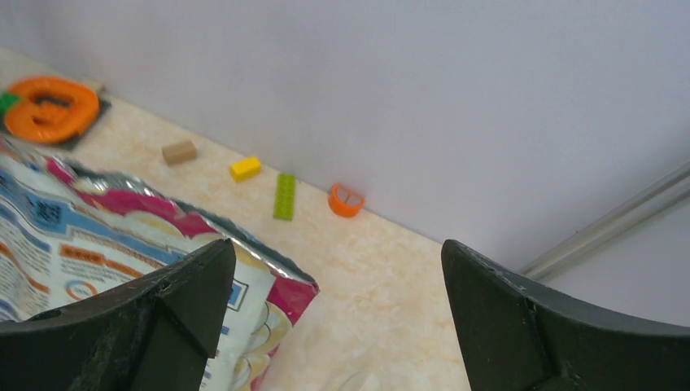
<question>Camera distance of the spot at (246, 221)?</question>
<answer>It's about 23.2 in away.</answer>
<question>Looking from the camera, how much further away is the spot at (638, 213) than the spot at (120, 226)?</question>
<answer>9.7 in farther.</answer>
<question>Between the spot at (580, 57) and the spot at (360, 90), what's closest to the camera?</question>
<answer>The spot at (580, 57) is closest.</answer>
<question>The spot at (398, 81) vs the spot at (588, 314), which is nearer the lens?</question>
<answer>The spot at (588, 314), by the look of it.</answer>
